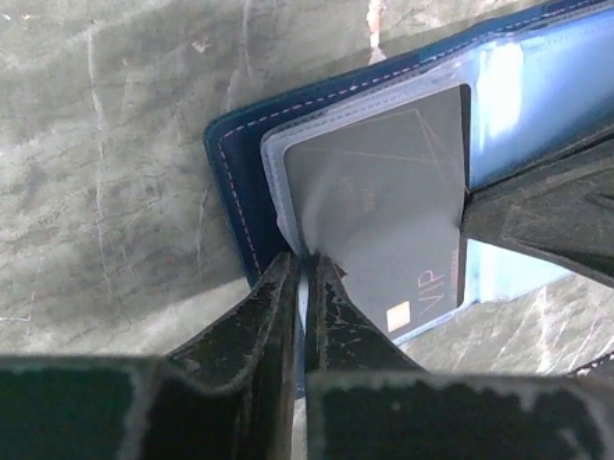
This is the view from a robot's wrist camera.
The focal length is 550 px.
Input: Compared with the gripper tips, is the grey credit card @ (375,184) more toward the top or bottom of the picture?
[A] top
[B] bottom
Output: A
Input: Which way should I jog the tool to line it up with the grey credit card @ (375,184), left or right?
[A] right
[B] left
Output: A
